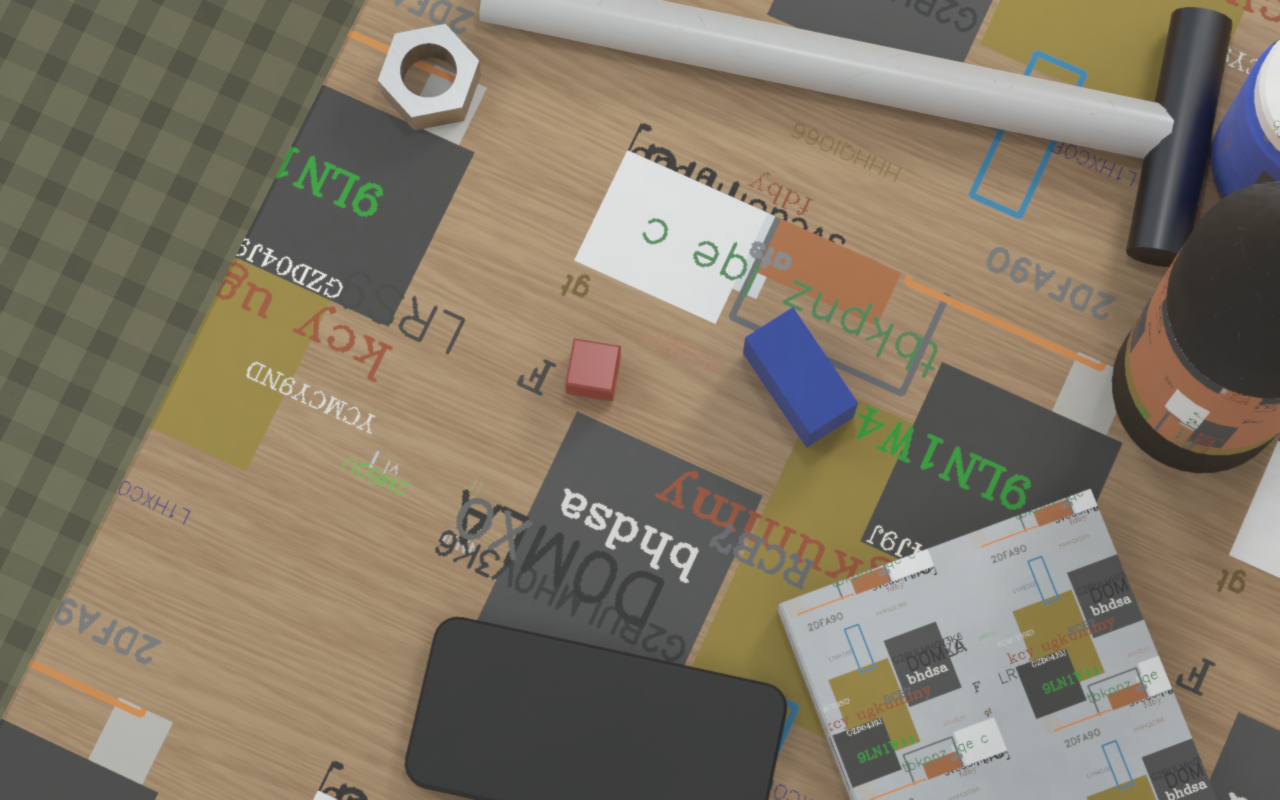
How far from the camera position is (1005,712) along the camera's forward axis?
4.491 ft

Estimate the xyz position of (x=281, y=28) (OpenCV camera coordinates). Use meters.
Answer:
(-0.257, -0.266, 2.358)

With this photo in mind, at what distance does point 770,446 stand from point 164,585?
264 millimetres

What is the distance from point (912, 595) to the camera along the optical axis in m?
1.379

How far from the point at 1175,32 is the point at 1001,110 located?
0.278 ft

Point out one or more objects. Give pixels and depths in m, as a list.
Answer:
- hammer (944, 88): 1.418 m
- nut (418, 50): 1.433 m

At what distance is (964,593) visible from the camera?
1379 mm

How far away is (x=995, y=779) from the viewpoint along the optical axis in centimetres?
136.3

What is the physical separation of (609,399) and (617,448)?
0.070 feet

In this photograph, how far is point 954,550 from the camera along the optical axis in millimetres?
1383

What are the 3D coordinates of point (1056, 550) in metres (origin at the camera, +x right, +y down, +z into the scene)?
(0.175, 0.063, 1.383)

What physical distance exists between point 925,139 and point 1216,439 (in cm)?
19.7

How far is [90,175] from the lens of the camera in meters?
2.335

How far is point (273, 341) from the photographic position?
141.9cm

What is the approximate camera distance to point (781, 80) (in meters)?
1.429
